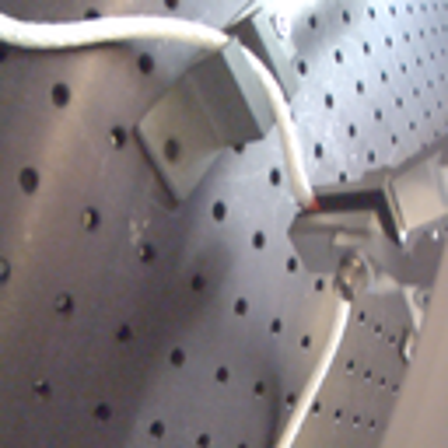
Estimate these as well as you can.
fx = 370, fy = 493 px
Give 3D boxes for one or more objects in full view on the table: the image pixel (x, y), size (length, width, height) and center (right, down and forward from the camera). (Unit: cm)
1. gray metal bracket: [222, 103], [3.5, 2.8, 2.8], [-0.7, -2.7, 13.1] cm

